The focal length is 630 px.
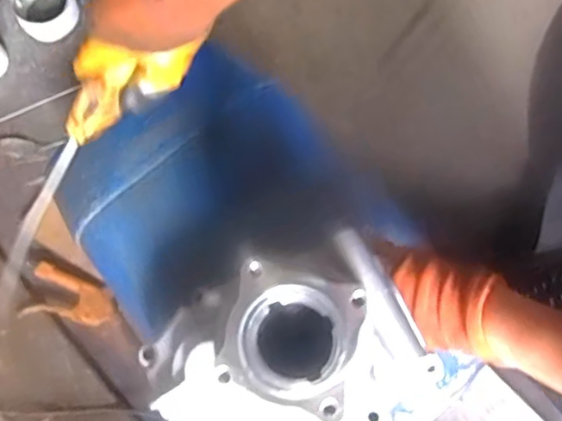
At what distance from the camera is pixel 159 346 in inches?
20.57

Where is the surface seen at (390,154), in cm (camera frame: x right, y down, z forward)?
(25.9, -13.3, 148.4)

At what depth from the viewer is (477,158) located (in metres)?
1.471

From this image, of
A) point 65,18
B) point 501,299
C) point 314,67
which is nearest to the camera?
point 501,299

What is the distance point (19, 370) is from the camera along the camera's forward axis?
81.5cm

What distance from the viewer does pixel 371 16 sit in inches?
57.75

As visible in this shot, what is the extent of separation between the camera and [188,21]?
16.24 inches

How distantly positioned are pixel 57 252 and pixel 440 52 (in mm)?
1032

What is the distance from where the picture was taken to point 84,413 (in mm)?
802

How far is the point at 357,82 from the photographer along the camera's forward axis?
1.488m

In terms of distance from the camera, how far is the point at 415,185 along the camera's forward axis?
1.468 metres

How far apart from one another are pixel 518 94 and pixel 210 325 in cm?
120.7

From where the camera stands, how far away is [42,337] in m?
0.828

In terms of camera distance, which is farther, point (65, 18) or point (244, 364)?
point (65, 18)

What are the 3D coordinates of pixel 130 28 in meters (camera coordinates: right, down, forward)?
(-0.100, -0.121, 0.419)

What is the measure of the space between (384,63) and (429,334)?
3.641 feet

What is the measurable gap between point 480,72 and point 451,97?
9.1 cm

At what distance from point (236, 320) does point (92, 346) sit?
53.2 cm

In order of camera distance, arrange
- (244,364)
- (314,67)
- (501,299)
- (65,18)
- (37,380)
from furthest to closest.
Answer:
1. (314,67)
2. (65,18)
3. (37,380)
4. (501,299)
5. (244,364)

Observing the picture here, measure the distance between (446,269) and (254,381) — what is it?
0.178 m

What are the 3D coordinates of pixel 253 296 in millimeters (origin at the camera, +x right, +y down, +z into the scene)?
(-18, 57, 413)

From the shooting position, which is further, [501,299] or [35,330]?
[35,330]

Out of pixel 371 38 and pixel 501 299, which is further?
pixel 371 38
